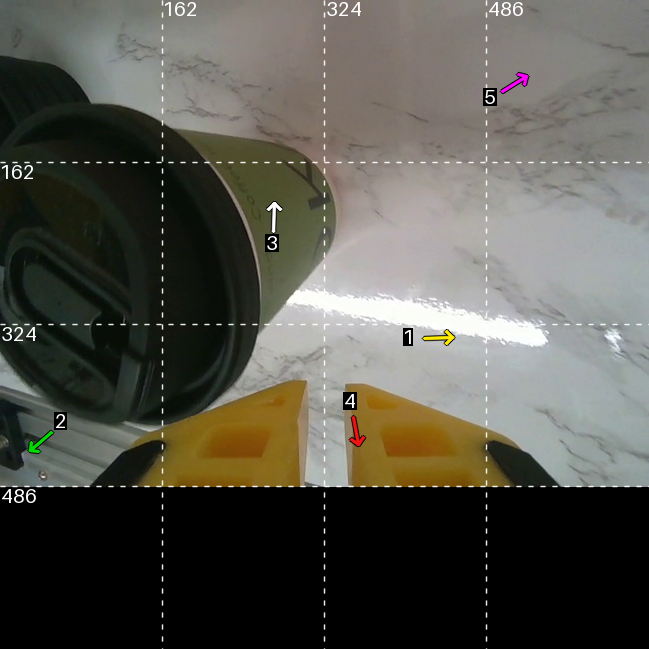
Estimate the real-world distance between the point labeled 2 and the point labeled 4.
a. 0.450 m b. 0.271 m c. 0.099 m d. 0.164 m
a.
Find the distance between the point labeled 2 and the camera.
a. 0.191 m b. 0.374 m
b.
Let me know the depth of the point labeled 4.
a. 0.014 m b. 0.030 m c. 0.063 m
c.
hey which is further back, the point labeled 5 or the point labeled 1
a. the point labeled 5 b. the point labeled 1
b.
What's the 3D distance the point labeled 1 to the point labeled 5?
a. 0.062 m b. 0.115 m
b.
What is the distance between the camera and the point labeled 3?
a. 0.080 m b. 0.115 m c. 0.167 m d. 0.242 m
b.
